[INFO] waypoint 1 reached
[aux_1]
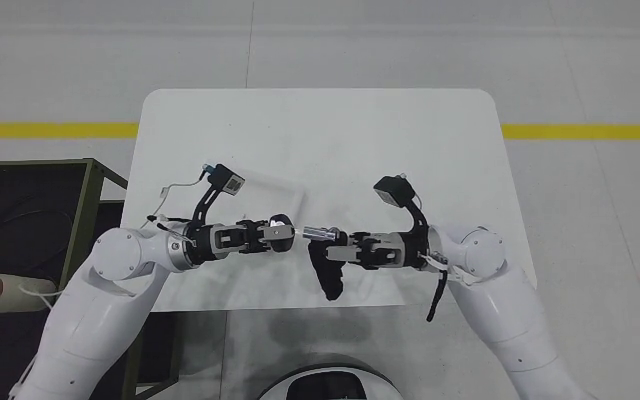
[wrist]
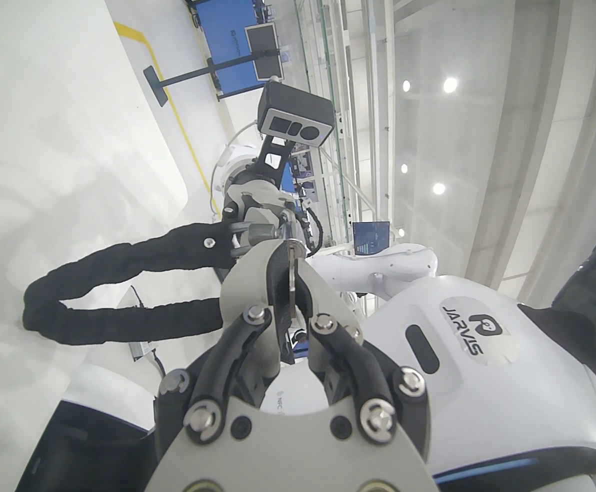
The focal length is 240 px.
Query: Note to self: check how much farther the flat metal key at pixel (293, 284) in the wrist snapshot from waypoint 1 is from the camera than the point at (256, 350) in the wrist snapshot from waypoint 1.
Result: The gap is 27 millimeters.
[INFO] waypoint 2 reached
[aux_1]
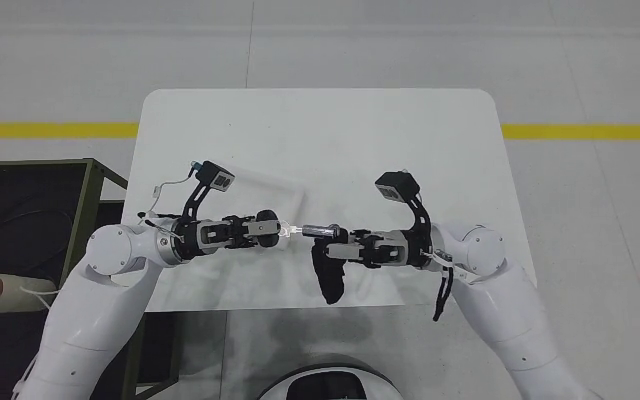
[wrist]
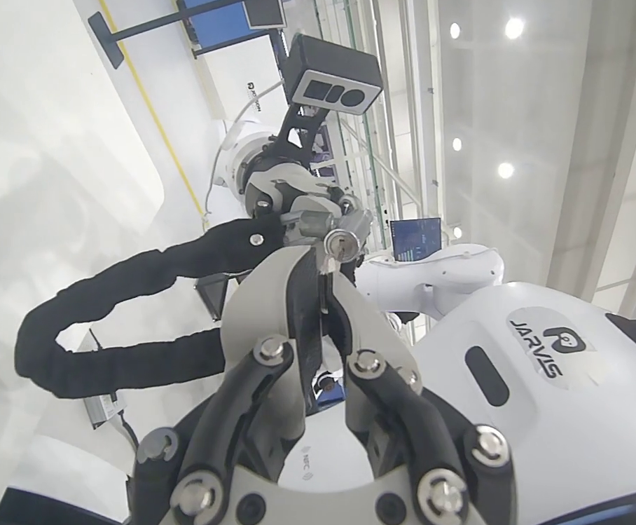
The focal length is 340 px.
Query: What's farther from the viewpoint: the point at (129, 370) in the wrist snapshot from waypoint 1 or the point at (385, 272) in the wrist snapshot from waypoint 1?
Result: The point at (129, 370) in the wrist snapshot from waypoint 1 sits farther back.
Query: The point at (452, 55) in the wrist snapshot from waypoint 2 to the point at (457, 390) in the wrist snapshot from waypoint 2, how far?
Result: Close to 5723 millimeters.
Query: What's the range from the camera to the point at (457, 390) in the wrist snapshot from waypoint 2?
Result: That's 336 millimeters.
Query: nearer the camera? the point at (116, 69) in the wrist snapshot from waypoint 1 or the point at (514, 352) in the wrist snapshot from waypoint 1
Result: I'd say the point at (514, 352) in the wrist snapshot from waypoint 1.
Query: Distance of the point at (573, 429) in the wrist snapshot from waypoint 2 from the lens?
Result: Approximately 250 millimeters.
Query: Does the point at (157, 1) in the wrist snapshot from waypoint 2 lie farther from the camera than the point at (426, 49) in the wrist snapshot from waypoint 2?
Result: No
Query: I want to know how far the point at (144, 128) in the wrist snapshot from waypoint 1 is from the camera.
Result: Estimated at 495 millimeters.
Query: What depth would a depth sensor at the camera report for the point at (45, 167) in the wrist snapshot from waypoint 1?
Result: The point at (45, 167) in the wrist snapshot from waypoint 1 sits about 259 millimeters away.
